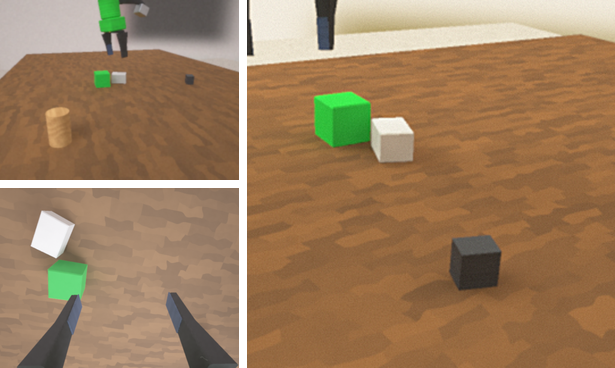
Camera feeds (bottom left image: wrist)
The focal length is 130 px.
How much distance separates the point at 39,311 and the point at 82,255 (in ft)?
0.429

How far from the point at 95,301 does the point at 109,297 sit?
0.025m

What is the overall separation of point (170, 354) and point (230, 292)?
0.177 meters

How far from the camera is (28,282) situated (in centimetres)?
21.1

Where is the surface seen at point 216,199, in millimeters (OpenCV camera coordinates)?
(126, -101, 176)

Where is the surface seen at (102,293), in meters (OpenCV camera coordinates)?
(-0.029, 0.026, 0.227)

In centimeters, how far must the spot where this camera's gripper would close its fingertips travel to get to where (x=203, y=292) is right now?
18.8

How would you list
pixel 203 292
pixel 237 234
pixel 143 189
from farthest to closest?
pixel 203 292
pixel 237 234
pixel 143 189

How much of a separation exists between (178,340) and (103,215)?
0.919 feet

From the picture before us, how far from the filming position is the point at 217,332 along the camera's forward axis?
0.281 meters

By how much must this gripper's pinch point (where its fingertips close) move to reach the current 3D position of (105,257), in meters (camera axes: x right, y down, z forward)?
(-0.024, -0.048, 0.084)

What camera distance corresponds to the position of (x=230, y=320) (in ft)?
0.878

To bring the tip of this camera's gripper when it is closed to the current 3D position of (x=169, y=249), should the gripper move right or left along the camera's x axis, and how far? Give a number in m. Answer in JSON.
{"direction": "right", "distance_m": 0.071}

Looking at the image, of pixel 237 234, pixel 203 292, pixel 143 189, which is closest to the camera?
pixel 143 189

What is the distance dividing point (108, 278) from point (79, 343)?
157 millimetres

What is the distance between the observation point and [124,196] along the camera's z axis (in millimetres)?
169

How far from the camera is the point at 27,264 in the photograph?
0.653 feet

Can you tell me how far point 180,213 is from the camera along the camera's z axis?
0.180 meters

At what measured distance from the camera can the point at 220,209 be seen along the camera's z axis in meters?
0.181

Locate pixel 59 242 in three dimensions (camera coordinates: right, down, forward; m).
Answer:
(-0.072, -0.042, 0.160)

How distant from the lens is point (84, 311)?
0.240m

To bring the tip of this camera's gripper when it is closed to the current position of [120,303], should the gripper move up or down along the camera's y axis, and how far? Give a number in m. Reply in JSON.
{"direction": "down", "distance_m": 0.026}

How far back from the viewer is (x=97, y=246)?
0.193 meters

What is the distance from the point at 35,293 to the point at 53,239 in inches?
4.32

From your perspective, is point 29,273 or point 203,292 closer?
point 29,273
